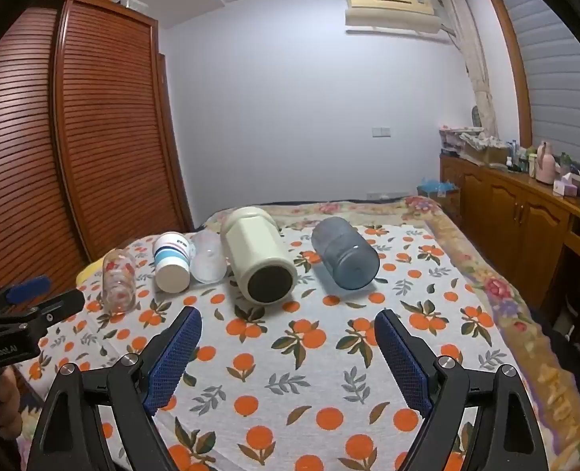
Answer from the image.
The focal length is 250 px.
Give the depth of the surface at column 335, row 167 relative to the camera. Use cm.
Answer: Approximately 211 centimeters
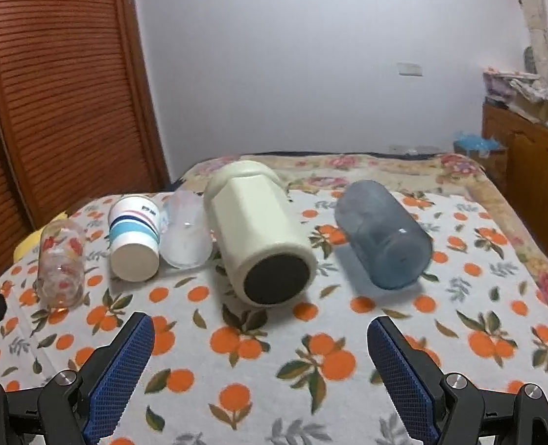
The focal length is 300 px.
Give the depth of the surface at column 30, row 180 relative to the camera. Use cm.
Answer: Approximately 68 centimeters
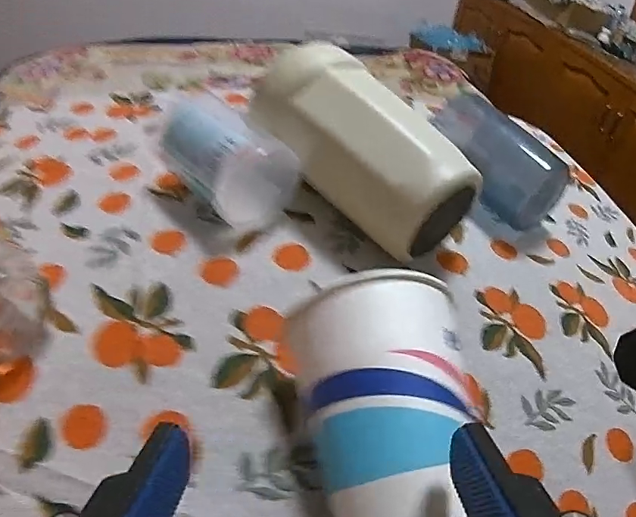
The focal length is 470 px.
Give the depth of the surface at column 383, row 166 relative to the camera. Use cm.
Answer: Approximately 23 centimeters
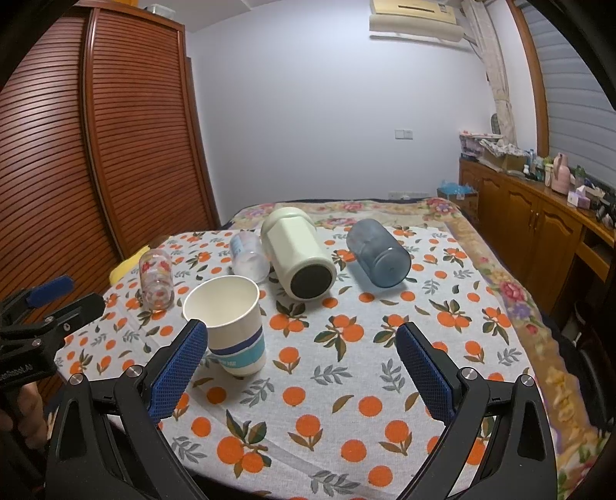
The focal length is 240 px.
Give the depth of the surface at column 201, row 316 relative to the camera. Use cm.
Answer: Approximately 20 centimeters
